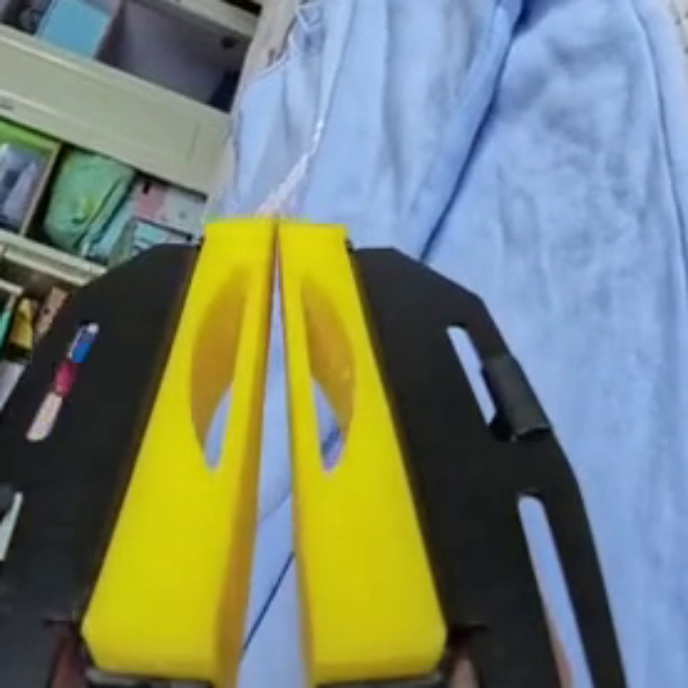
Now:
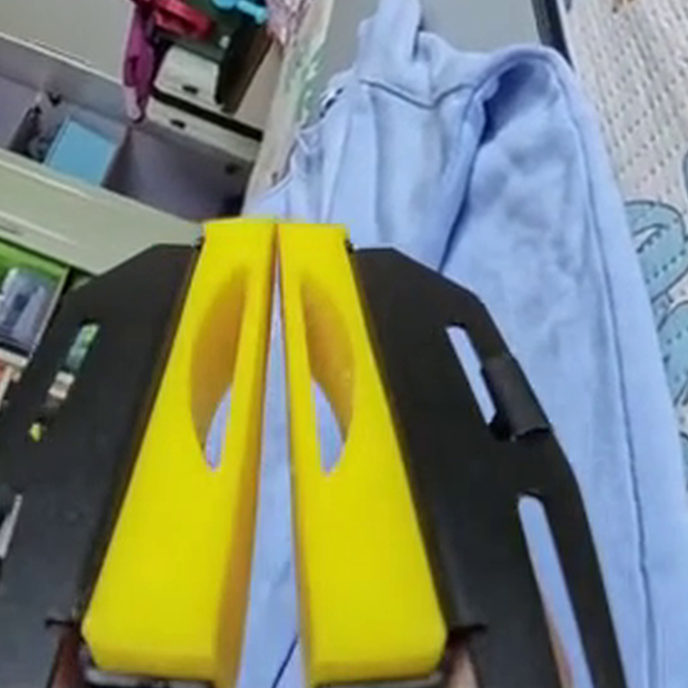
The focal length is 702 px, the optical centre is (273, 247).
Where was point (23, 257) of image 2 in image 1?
[14, 131]
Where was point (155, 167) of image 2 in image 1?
[150, 39]
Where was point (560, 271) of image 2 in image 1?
[615, 205]
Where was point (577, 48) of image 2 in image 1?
out of view
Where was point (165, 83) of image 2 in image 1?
out of view
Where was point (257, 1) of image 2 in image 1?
out of view
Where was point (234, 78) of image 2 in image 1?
out of view
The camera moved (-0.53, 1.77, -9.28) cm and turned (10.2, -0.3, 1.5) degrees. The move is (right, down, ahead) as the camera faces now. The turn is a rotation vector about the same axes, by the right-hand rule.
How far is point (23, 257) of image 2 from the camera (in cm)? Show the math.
Same point in image 1: (14, 131)
Lens distortion: too large to triangulate
Depth ≈ 471.2 cm
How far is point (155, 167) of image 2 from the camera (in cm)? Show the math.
Same point in image 1: (150, 39)
Lens distortion: small
With the camera's turn undone = (150, 39) rotated by (-10.2, 0.3, -1.5) degrees = (154, 173)
Parallax in y = 173 - 167 = 6 px, too small to triangulate
Depth ≈ 541.2 cm
